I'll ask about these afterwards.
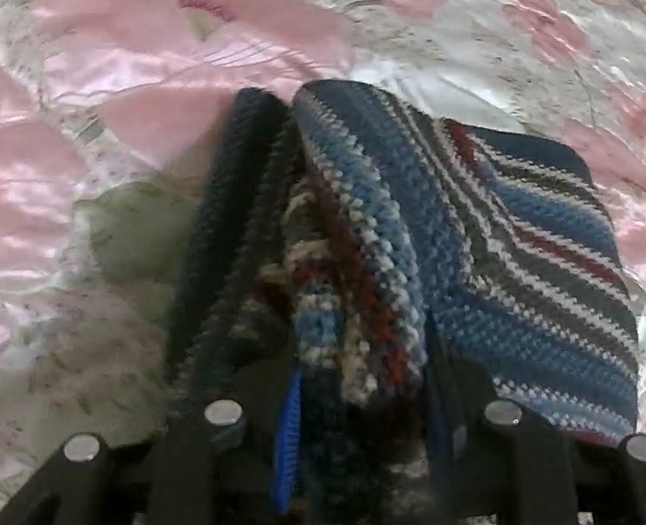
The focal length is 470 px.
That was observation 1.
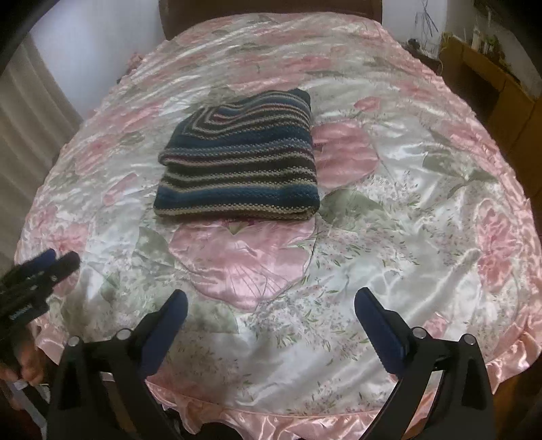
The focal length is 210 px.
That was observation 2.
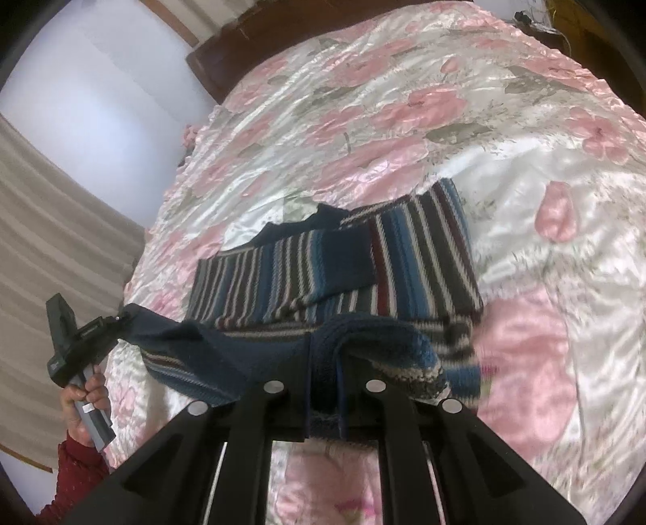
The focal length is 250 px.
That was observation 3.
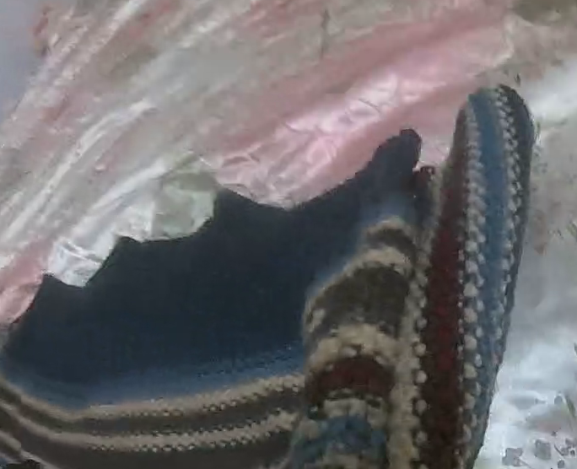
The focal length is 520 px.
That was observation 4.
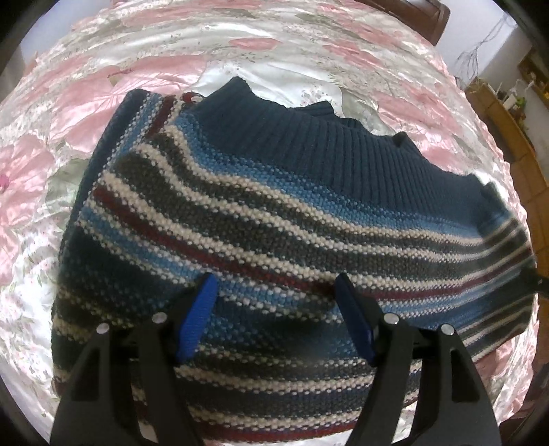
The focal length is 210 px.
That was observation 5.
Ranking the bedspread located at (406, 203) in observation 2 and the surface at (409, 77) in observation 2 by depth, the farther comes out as the surface at (409, 77) in observation 2.
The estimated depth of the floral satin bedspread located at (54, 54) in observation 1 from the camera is 20 cm.
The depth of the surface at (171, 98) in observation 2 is 54 cm.
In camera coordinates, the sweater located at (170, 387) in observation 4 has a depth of 26 cm.
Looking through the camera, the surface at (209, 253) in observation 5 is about 11 cm away.
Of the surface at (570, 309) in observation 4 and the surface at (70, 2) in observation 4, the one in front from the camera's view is the surface at (570, 309) in observation 4.
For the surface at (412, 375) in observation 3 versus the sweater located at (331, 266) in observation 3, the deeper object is the sweater located at (331, 266) in observation 3.
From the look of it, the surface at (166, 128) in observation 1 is 23 cm from the camera.
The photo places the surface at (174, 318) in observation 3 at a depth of 51 cm.
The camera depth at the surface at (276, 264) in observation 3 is 40 cm.
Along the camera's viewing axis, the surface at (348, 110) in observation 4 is 33 cm out.
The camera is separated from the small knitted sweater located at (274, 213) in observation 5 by 13 cm.
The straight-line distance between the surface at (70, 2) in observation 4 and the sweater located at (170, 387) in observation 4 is 194 cm.
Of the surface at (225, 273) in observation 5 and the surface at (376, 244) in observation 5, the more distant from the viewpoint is the surface at (376, 244) in observation 5.
